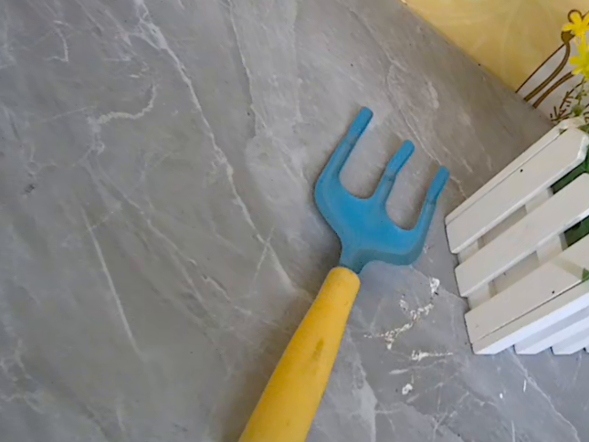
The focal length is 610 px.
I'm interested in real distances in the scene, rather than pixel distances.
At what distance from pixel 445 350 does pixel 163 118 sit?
19.0cm

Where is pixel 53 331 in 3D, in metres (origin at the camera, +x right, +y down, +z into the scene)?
(-0.086, 0.040, 0.270)

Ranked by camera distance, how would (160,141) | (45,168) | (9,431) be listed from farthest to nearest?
(160,141)
(45,168)
(9,431)

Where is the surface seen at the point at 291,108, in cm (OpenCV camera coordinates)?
(0.3, -6.3, 38.1)

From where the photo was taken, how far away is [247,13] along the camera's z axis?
401 mm

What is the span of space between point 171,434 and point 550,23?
0.414 m

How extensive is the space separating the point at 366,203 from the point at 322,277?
5.3 cm

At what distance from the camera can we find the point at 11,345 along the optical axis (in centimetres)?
26.3

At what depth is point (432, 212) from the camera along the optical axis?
380mm

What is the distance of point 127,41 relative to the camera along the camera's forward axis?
351 mm

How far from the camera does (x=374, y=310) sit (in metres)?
0.338

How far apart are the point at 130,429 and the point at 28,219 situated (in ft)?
0.295

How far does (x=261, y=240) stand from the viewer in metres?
0.328

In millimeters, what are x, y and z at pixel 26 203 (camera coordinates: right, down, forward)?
(-102, -6, 290)

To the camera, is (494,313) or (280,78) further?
(280,78)

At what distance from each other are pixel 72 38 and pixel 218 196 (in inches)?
3.79

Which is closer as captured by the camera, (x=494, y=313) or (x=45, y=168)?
(x=45, y=168)

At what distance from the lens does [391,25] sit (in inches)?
18.40

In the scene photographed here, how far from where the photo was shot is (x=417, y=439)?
1.022 ft

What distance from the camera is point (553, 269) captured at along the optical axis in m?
0.302

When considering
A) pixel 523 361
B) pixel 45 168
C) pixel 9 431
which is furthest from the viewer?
pixel 523 361

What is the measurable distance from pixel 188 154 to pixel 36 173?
0.215ft

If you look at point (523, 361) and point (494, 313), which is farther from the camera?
point (523, 361)
